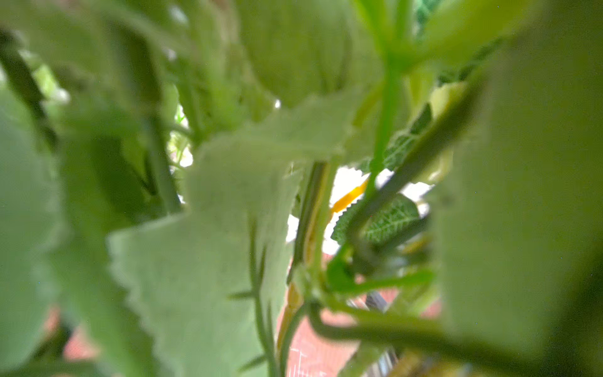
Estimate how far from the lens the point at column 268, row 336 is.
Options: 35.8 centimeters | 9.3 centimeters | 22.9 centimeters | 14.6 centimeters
9.3 centimeters
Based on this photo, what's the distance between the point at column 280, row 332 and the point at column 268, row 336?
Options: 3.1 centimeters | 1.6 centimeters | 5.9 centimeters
3.1 centimeters
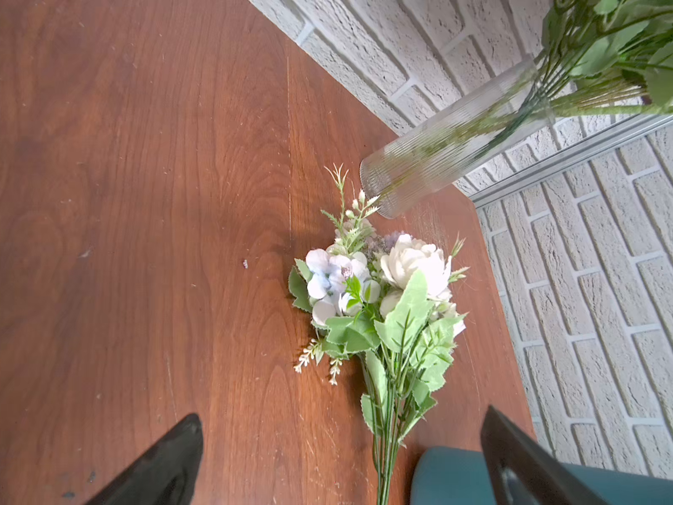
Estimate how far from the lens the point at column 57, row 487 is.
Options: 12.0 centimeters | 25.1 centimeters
12.0 centimeters
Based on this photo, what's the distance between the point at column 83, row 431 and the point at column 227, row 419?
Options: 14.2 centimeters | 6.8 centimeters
6.8 centimeters
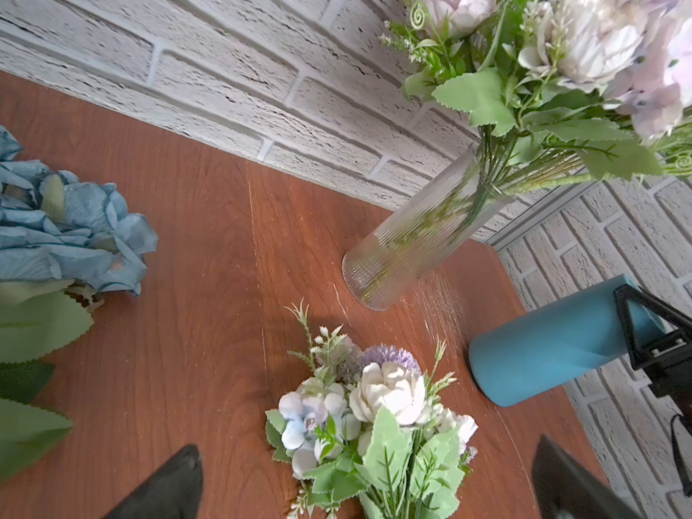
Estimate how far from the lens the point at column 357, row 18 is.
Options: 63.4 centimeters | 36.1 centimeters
36.1 centimeters
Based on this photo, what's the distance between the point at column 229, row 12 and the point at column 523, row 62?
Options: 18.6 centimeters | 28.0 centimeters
28.0 centimeters
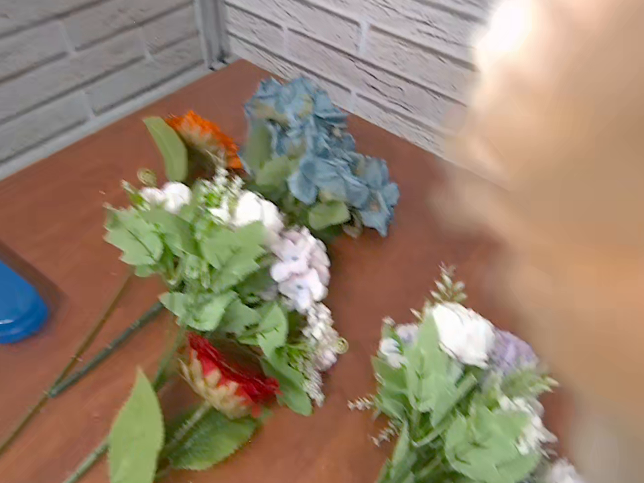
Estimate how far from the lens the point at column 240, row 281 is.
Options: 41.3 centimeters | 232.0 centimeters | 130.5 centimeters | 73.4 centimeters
41.3 centimeters
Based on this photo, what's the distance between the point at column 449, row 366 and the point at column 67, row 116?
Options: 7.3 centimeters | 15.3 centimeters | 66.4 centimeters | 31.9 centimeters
66.4 centimeters
